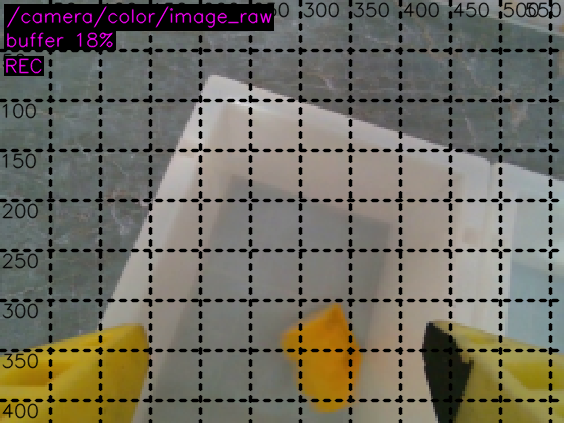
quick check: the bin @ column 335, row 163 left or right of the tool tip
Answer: Horizontally, the bin @ column 335, row 163 is offset from the gripper to the right.
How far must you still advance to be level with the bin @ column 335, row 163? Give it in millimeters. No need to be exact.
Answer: Projected onto the approach axis, the distance from the fingertips to the bin @ column 335, row 163 comes to 90 mm.
